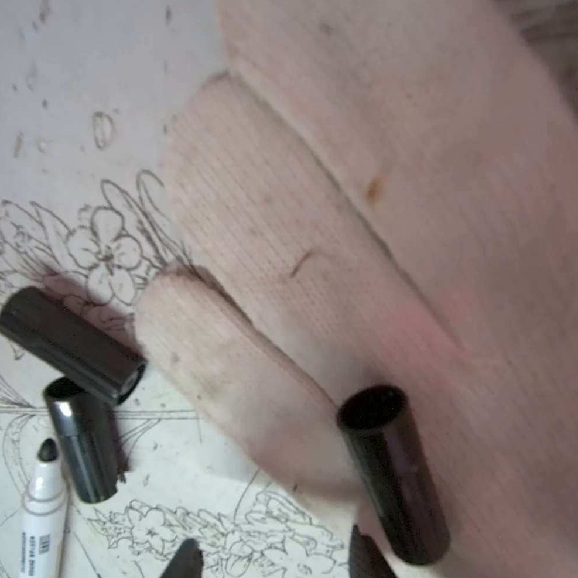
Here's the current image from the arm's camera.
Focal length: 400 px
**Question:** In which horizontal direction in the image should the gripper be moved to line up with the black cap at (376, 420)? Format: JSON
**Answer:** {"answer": "right"}

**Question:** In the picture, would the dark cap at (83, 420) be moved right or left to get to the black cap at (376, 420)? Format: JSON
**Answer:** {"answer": "right"}

